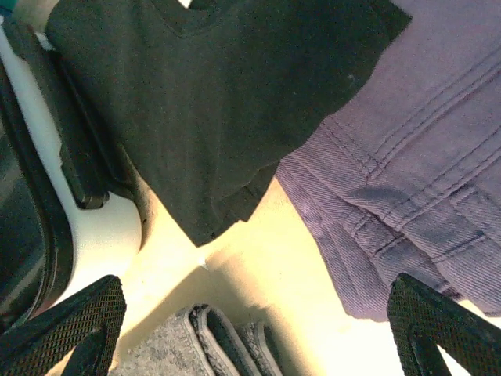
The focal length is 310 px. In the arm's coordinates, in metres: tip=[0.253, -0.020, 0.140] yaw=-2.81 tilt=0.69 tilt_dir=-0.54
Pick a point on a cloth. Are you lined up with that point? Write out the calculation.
Cloth: pixel (197, 342)
Spot straight below the gripper: (341, 240)
Offset right in the image ≈ -0.091 m
Offset up in the image ≈ -0.072 m
Image right, in the arm's axes = (cos(yaw), sin(yaw)) = (cos(-2.81), sin(-2.81)) = (-0.946, -0.326)
Image up, in the arm's axes = (-sin(yaw), cos(yaw)) = (0.326, -0.946)
Move = offset right · image right + offset up · image up = -0.091 · (-0.946, -0.326) + (-0.072) · (0.326, -0.946) = (0.063, 0.098) m
New position = tip + move = (0.253, -0.020) + (0.063, 0.098) = (0.316, 0.078) m
Length of the move = √(0.063² + 0.098²) = 0.117 m
Lined up (within 0.02 m)? 0.117 ≥ 0.02, so no
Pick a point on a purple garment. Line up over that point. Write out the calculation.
Purple garment: pixel (394, 184)
Spot straight below the gripper: (341, 240)
Offset right in the image ≈ 0.032 m
Offset up in the image ≈ 0.034 m
Image right, in the arm's axes = (cos(yaw), sin(yaw)) = (cos(-2.81), sin(-2.81)) = (-0.946, -0.326)
Image up, in the arm's axes = (-sin(yaw), cos(yaw)) = (0.326, -0.946)
Move = offset right · image right + offset up · image up = 0.032 · (-0.946, -0.326) + 0.034 · (0.326, -0.946) = (-0.019, -0.043) m
New position = tip + move = (0.253, -0.020) + (-0.019, -0.043) = (0.234, -0.063) m
Length of the move = √((-0.019)² + (-0.043)²) = 0.047 m
Lined up to begin with (within 0.02 m)? 0.047 ≥ 0.02, so no
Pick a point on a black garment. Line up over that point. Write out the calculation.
Black garment: pixel (211, 89)
Spot straight below the gripper: (341, 240)
Offset right in the image ≈ -0.082 m
Offset up in the image ≈ 0.105 m
Image right, in the arm's axes = (cos(yaw), sin(yaw)) = (cos(-2.81), sin(-2.81)) = (-0.946, -0.326)
Image up, in the arm's axes = (-sin(yaw), cos(yaw)) = (0.326, -0.946)
Move = offset right · image right + offset up · image up = -0.082 · (-0.946, -0.326) + 0.105 · (0.326, -0.946) = (0.112, -0.073) m
New position = tip + move = (0.253, -0.020) + (0.112, -0.073) = (0.365, -0.093) m
Length of the move = √(0.112² + (-0.073)²) = 0.134 m
Lined up to begin with (within 0.02 m)? 0.134 ≥ 0.02, so no
